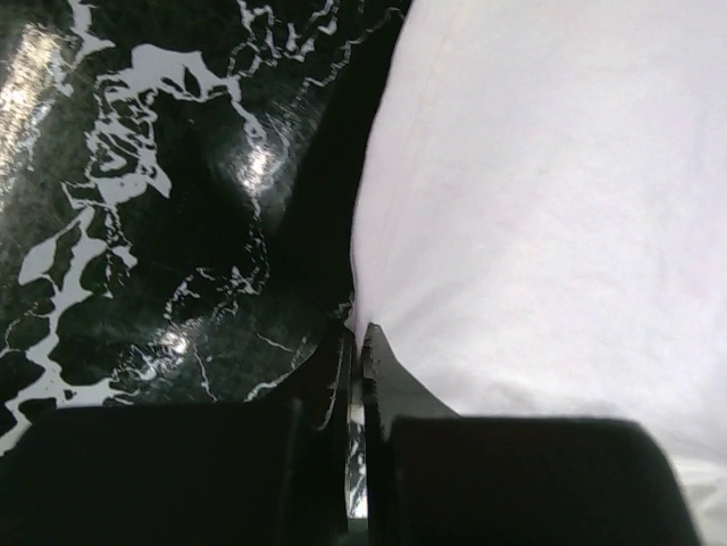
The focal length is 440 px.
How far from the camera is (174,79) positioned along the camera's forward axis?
0.416 feet

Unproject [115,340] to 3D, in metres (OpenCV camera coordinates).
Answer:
(-0.084, 0.021, 0.147)

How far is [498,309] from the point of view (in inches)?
8.09

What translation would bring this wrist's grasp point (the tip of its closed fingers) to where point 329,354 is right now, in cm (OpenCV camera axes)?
(-0.7, 0.0, -3.9)

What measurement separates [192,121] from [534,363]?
0.628 ft

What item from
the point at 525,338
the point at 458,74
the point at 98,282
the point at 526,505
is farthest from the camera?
the point at 525,338

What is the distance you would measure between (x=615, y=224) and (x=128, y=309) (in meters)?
0.216

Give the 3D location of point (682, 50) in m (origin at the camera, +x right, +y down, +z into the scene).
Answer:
(0.140, -0.100, 0.193)

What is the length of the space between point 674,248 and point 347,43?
207 mm

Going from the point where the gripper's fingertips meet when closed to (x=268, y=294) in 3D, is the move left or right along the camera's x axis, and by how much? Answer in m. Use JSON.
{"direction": "left", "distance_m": 0.034}

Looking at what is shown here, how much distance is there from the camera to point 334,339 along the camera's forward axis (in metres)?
0.122

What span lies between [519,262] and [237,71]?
5.50 inches

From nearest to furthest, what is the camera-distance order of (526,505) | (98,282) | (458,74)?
(526,505) → (98,282) → (458,74)

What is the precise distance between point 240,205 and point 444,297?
0.094 m

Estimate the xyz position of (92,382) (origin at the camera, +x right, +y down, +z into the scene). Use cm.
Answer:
(-9.2, 3.6, 14.9)

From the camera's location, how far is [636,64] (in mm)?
188

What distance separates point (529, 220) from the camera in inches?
7.68

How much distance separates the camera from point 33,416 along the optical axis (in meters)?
0.145

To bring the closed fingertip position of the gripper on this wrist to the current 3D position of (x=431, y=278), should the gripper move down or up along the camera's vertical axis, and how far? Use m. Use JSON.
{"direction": "up", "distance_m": 0.019}

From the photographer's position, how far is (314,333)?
0.178 metres

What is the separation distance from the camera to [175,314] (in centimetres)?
15.2

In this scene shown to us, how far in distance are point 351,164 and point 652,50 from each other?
143mm

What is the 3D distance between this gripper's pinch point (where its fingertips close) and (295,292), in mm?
34

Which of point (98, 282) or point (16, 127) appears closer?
point (16, 127)

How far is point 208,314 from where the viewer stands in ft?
0.515

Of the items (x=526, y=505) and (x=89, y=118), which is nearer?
(x=526, y=505)

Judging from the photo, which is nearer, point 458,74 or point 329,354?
point 329,354
